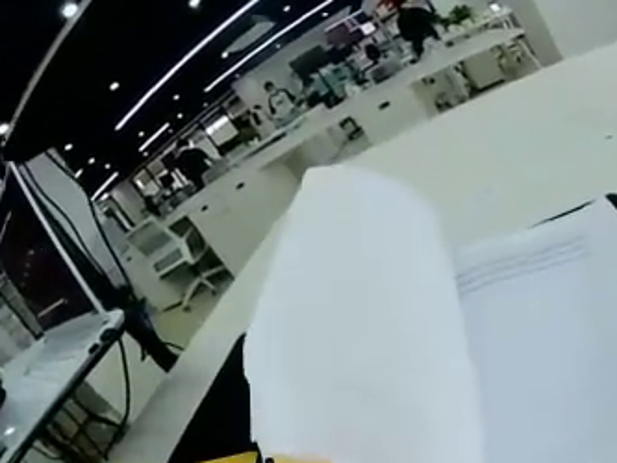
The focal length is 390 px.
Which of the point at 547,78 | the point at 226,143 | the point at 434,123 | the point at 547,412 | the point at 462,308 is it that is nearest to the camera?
the point at 547,412

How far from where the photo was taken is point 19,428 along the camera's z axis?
0.323 meters

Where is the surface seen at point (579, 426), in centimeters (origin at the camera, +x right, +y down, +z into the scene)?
(14.8, 9.3, 15.1)

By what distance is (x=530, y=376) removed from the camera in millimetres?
201

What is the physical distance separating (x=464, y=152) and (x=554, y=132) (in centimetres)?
17.4

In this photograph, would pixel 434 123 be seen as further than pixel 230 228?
No

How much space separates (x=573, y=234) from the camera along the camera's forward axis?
284mm

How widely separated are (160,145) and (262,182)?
3.578m

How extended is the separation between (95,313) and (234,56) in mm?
6122

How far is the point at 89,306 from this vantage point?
16.85 inches

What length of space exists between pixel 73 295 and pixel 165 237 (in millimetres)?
2792

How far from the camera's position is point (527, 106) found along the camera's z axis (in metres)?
0.654

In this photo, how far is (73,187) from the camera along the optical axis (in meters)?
4.167

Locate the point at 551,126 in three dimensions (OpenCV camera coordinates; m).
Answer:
(0.383, -0.176, 0.516)

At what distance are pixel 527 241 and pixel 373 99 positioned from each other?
2280mm

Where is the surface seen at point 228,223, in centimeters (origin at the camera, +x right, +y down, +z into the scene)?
(-57.1, -6.5, 278.8)

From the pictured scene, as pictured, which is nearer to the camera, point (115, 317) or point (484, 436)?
point (484, 436)

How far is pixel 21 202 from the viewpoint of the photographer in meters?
0.400

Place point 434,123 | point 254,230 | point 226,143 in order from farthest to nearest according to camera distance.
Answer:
point 226,143
point 254,230
point 434,123

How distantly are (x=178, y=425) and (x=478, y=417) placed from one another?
0.340m

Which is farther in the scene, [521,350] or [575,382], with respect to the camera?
[521,350]

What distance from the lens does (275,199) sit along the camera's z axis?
269.3 cm

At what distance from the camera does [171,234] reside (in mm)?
3067
